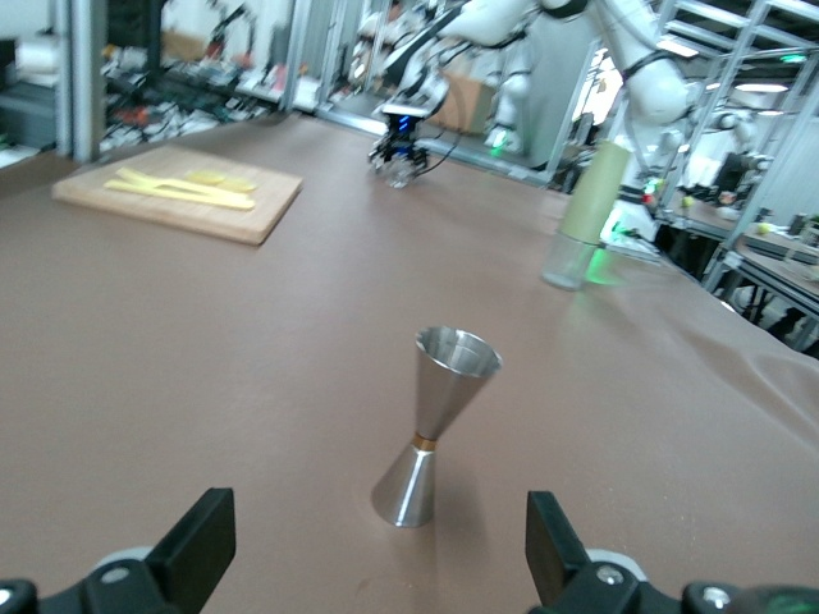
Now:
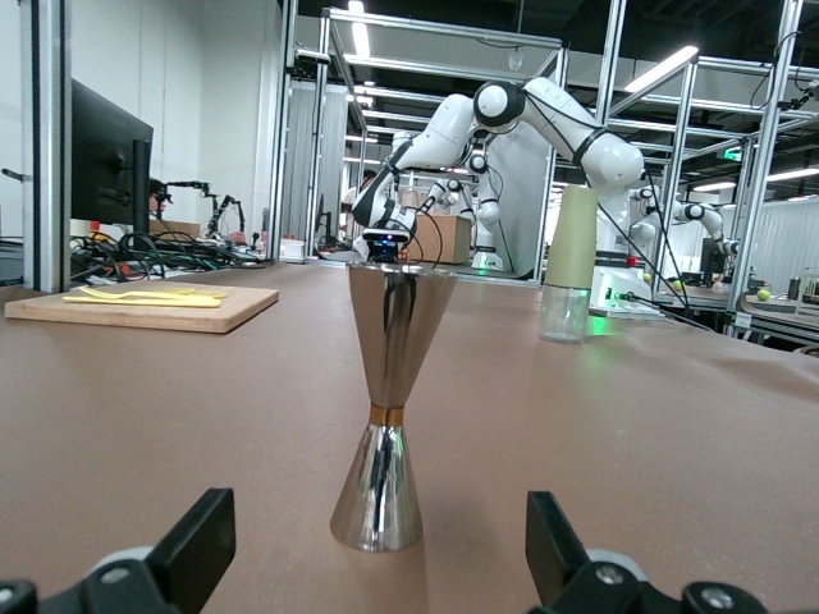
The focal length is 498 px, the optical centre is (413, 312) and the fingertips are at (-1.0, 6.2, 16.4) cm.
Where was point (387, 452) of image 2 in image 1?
[421, 465]
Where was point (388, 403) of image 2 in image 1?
[428, 436]
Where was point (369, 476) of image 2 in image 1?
[405, 478]
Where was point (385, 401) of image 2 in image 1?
[428, 435]
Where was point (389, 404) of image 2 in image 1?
[428, 437]
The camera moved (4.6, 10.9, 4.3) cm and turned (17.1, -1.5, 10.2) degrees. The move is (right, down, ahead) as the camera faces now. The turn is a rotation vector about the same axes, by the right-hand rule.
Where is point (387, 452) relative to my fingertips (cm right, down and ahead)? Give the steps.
In image 1: (421, 465)
Lens distortion: small
Without the rotation = (421, 465) rotated by (-17.1, 1.5, -10.2) degrees = (482, 644)
Disparity in y = 644 - 452 = 192 px
Pixels from centre = 644 - 312 = 332 px
Depth = (focal length × move down - pixels from centre × move ahead) / disparity = (498 × 10.9 - 332 × 4.3) / 192 = (5428.2 - 1427.6) / 192 = 4000.6 / 192 = 20.8 cm
Right of the camera = (x - centre x) × depth / focal length = (387 - 413) × 20.8 / 498 = -1.1 cm
Down from the camera = (y - centre y) × depth / focal length = (452 - 312) × 20.8 / 498 = 5.8 cm
From the fingertips = (right, down, depth) - fingertips = (-1.1, 5.8, 20.8) - (-1.0, 6.2, 16.4) = (-0.1, -0.4, 4.4) cm
Would the fingertips close on that exact spot? no
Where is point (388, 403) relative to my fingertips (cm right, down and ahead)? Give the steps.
In image 1: (428, 436)
Lens distortion: small
Without the rotation = (428, 436) rotated by (-17.1, 1.5, -10.2) degrees = (483, 605)
Disparity in y = 605 - 403 = 202 px
Pixels from centre = 605 - 312 = 293 px
Depth = (focal length × move down - pixels from centre × move ahead) / disparity = (498 × 10.9 - 293 × 4.3) / 202 = (5428.2 - 1259.9) / 202 = 4168.3 / 202 = 20.6 cm
Right of the camera = (x - centre x) × depth / focal length = (388 - 413) × 20.6 / 498 = -1.0 cm
Down from the camera = (y - centre y) × depth / focal length = (403 - 312) × 20.6 / 498 = 3.8 cm
From the fingertips = (right, down, depth) - fingertips = (-1.0, 3.8, 20.6) - (-1.0, 6.2, 16.4) = (0.0, -2.4, 4.2) cm
Would the fingertips close on that exact spot? no
